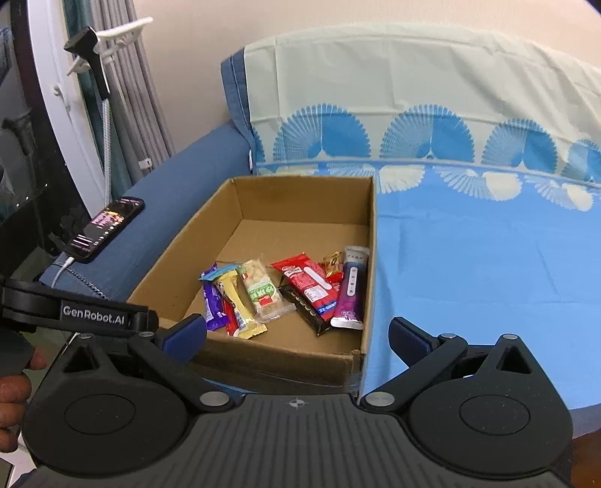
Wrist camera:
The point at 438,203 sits 58.6 centimeters from the camera.
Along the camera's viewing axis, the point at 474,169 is 65.1 centimeters out.
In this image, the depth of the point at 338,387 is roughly 26.1 centimeters.
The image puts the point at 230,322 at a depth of 37.7 centimeters.
